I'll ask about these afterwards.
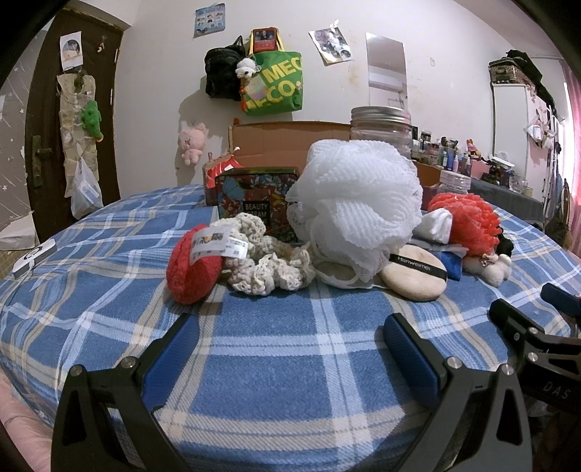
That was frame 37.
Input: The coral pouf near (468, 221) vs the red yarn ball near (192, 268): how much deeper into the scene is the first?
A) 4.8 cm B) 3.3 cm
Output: B
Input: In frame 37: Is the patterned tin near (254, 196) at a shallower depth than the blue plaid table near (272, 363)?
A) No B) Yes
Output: A
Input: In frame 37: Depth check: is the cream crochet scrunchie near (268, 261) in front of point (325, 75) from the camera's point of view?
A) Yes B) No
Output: A
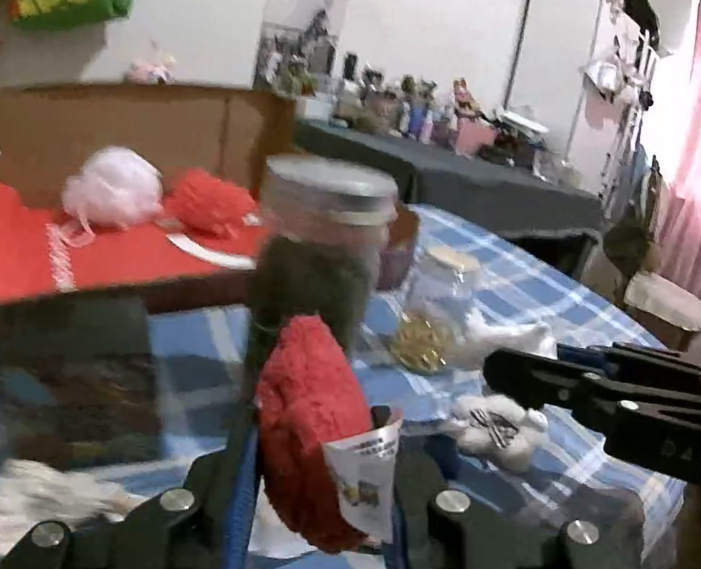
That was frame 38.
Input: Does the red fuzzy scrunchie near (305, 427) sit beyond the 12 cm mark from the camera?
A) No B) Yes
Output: A
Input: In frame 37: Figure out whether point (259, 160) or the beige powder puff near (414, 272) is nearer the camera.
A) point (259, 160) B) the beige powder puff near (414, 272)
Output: B
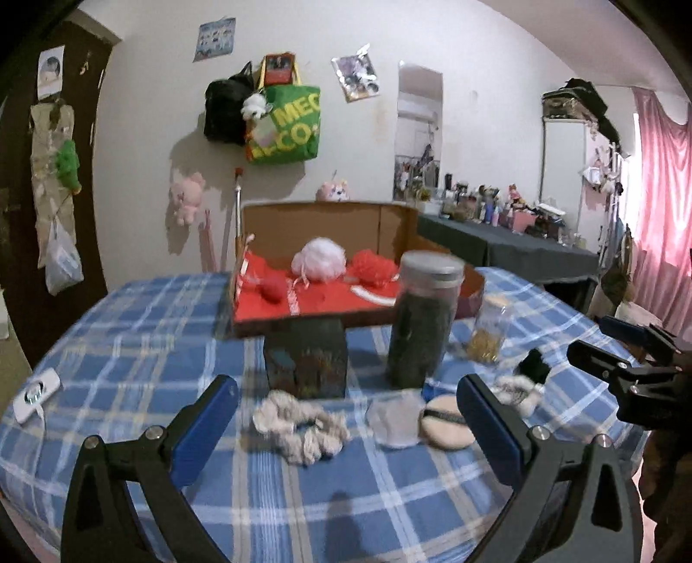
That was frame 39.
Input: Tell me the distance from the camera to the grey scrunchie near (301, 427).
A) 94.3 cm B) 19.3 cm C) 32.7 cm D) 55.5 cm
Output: B
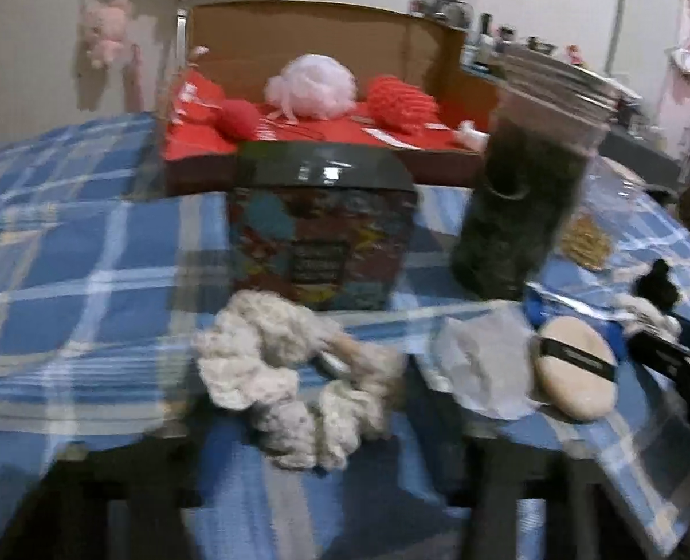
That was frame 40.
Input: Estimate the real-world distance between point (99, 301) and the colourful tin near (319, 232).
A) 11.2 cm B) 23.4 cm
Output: A
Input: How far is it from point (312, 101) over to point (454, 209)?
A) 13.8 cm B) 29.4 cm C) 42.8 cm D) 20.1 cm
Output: D
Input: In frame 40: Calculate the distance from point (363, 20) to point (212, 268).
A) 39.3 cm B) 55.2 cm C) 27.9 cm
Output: A
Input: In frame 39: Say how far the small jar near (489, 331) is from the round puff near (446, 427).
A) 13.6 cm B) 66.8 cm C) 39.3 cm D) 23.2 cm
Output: A
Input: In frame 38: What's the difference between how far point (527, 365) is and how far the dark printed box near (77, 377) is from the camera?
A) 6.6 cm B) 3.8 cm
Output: B
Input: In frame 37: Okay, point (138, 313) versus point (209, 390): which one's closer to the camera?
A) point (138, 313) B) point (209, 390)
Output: B
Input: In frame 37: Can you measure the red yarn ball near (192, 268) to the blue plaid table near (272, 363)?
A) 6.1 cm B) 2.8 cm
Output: A
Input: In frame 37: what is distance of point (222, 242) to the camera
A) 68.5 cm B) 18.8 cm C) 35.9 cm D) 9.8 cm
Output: D
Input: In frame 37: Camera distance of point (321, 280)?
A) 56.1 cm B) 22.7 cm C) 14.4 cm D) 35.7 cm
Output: C
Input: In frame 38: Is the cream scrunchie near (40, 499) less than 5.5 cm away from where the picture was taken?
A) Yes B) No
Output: B
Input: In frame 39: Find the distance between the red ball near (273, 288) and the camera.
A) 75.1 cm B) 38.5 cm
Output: B
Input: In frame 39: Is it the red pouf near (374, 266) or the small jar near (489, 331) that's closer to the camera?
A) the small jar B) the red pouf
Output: A
